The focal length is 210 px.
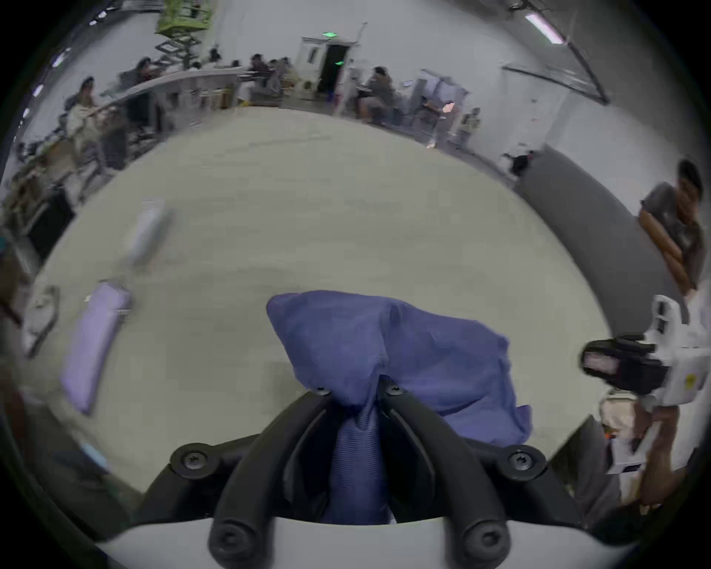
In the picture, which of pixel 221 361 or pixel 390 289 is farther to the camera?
pixel 390 289

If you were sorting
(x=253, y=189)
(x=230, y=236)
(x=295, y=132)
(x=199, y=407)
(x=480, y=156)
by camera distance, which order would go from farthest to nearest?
(x=480, y=156) > (x=295, y=132) > (x=253, y=189) > (x=230, y=236) > (x=199, y=407)

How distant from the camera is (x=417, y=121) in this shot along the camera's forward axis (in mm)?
5128

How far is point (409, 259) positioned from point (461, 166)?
1.036 meters

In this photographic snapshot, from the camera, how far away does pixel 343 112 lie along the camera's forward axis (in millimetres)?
3142

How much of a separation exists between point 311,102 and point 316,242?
21.210ft

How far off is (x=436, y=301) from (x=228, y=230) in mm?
313

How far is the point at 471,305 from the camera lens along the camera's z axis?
299 mm

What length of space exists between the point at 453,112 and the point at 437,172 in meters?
7.017

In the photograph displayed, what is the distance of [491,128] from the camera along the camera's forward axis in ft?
16.060

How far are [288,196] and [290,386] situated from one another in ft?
1.006

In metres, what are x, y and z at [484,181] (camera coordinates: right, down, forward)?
(0.703, -0.568, 0.928)

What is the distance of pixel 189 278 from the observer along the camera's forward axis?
206 millimetres

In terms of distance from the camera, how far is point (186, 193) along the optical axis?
287 millimetres

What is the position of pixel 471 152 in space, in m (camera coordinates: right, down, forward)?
(4.111, -4.713, 5.774)

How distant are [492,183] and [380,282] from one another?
1245mm

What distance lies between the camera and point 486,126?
191.82 inches

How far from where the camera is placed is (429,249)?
35.3 cm

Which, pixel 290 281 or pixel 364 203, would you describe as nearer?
pixel 290 281

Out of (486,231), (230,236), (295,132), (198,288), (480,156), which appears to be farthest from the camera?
(480,156)

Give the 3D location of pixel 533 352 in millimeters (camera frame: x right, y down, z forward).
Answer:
(315, 120, 276)

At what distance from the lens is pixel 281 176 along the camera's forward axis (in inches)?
14.93

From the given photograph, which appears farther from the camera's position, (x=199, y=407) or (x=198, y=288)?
(x=198, y=288)
